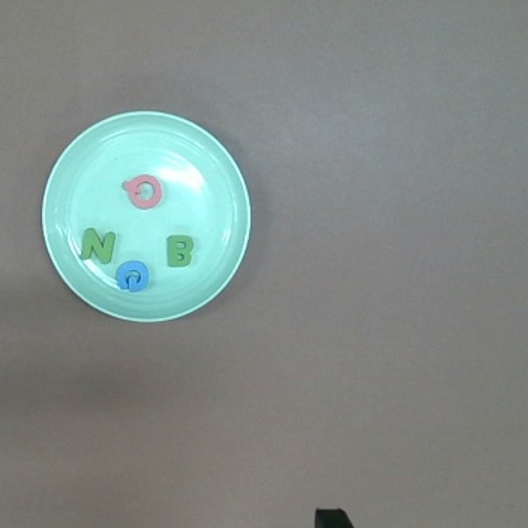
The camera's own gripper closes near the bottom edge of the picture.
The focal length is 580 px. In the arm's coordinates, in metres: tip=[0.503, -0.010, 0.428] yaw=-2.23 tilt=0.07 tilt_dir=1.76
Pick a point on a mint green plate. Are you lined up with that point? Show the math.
Mint green plate: at (146, 216)
Going straight down, the gripper lands at: (187, 298)
Gap right in the picture ≈ -0.040 m
Gap up in the picture ≈ 0.080 m
Picture right, in the arm's axes = (cos(yaw), sin(yaw)) = (cos(-2.23), sin(-2.23)) = (-0.612, -0.790)
Picture up, in the arm's axes = (-sin(yaw), cos(yaw)) = (0.790, -0.612)
Move = gap right · picture right + gap up · picture up = -0.040 · (-0.612, -0.790) + 0.080 · (0.790, -0.612) = (0.088, -0.017) m
Target = tip + move = (0.503, -0.010) + (0.088, -0.017) = (0.591, -0.027) m
Length of the move = √(0.088² + (-0.017)²) = 0.090 m
Lined up (within 0.02 m)? 0.090 ≥ 0.02, so no
